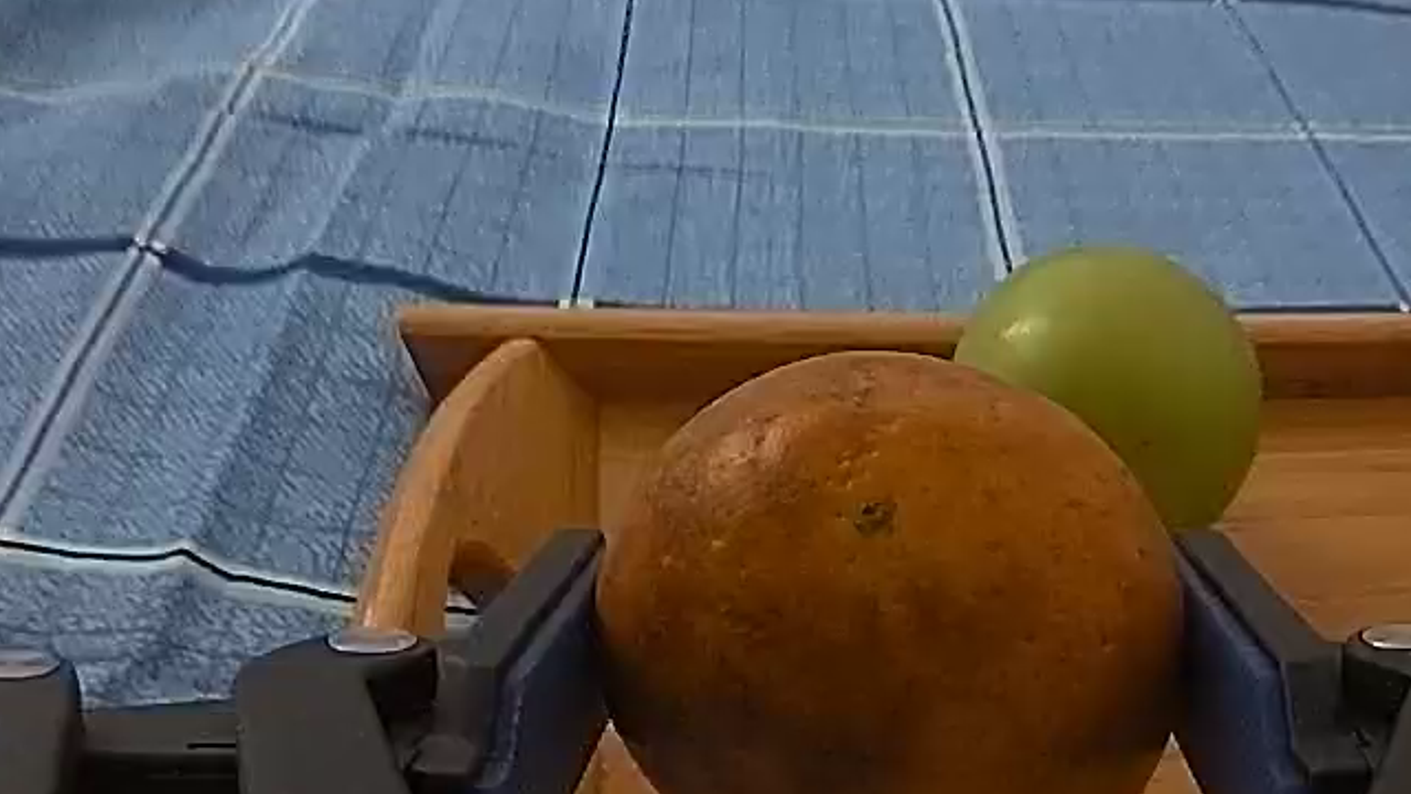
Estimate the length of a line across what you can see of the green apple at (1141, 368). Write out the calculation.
Real size ~ 5.5 cm
Edge pixels: (1016, 269), (1251, 455)
Apparent size = sqrt((1251 - 1016)**2 + (455 - 269)**2) = 300 px
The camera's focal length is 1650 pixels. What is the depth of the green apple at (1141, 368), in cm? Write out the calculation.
Distance from the camera = focal length * real size / apparent size = 1650 * 5.5 / 300 = 30.2 cm
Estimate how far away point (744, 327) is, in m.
0.345
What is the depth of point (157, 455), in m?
0.307
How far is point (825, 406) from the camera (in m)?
0.128
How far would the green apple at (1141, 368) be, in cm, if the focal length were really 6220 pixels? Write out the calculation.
Distance from the camera = focal length * real size / apparent size = 6220 * 5.5 / 300 = 114.0 cm
